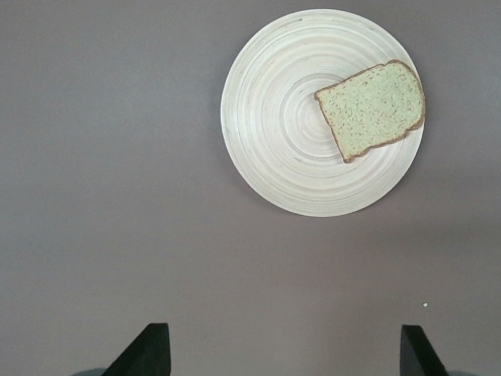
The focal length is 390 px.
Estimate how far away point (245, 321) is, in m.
0.683
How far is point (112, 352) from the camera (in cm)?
70.3
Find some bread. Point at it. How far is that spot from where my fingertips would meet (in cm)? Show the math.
Where the fingertips would meet: at (285, 348), depth ≈ 16.4 cm
Bread: at (370, 109), depth ≈ 57.6 cm
Ahead = object depth − fingertip depth = 57.6 − 16.4 = 41.2 cm
Right of the fingertips ≈ 10.0 cm
Down from the fingertips ≈ -19.4 cm
Distance = √(ahead² + right² + down²) = √(41.2² + 10.0² + (-19.4)²) = 46.6 cm
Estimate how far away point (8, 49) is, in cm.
61.7
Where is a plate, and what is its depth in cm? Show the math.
Pixel: (280, 145)
Edge pixels: (312, 11), (329, 216)
Span in pixels = √((329 − 312)² + (216 − 11)²) = 206 px
Physical span ≈ 30.3 cm
Distance from the camera = focal length × physical span / span in pixels = 390 × 30.3 / 206 = 57.4 cm
